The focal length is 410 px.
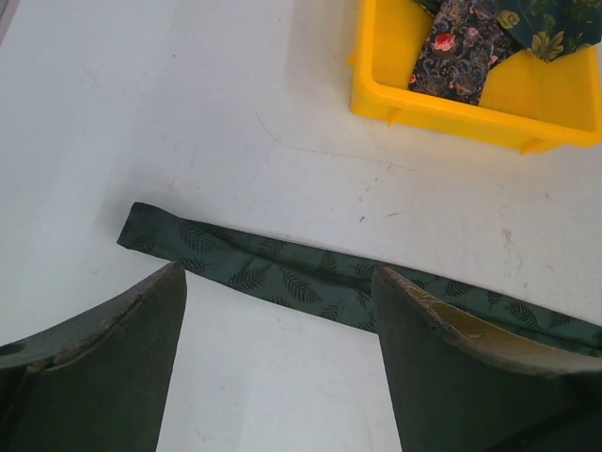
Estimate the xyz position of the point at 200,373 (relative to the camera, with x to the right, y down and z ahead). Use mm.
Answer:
(-79, 116, 314)

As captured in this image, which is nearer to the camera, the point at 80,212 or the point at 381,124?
the point at 80,212

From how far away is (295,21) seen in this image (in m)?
0.411

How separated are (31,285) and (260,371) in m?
0.190

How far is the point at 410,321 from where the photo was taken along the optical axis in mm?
107

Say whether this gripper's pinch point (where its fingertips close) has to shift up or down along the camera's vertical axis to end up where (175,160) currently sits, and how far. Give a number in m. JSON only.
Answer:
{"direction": "up", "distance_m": 0.075}

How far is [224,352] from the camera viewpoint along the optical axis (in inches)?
12.68

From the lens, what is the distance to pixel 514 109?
447 mm

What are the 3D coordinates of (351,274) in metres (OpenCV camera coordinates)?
(0.044, 0.043, 0.359)

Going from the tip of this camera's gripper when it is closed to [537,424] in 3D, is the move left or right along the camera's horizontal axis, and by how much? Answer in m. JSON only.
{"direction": "right", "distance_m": 0.043}

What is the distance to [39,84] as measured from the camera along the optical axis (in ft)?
1.101

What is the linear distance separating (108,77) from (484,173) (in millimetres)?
375

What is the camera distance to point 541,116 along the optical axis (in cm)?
44.7

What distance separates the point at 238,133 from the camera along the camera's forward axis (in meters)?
0.368

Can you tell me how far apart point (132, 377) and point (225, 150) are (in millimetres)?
287

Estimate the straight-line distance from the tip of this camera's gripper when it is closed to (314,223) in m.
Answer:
0.219

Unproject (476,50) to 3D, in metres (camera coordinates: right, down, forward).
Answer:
(0.182, -0.182, 0.427)

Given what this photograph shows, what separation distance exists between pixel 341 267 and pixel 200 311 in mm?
126

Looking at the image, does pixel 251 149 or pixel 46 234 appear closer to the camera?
pixel 46 234

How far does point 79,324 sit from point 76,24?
371 mm

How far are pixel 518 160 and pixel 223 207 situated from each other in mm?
315

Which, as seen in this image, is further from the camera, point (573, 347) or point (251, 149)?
point (573, 347)

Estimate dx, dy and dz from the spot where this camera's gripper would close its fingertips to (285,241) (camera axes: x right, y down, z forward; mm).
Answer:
(-4, -5, 202)

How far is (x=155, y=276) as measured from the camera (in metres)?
0.127

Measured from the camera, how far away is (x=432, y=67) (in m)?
0.423

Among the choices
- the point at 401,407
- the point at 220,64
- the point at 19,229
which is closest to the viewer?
the point at 401,407

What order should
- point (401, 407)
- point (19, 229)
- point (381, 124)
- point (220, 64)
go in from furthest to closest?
point (381, 124)
point (220, 64)
point (19, 229)
point (401, 407)
